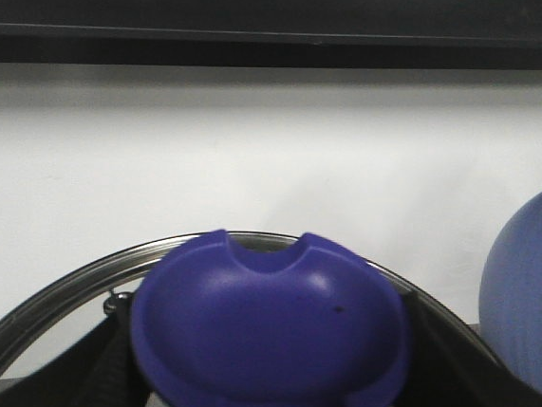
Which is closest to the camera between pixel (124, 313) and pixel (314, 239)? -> pixel (124, 313)
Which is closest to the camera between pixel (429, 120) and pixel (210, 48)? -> pixel (210, 48)
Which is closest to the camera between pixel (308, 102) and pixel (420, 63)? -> pixel (420, 63)
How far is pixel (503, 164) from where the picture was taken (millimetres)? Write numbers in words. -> four hundred sixty-three millimetres
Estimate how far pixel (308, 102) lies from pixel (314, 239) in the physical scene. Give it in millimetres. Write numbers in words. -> two hundred eighty-five millimetres
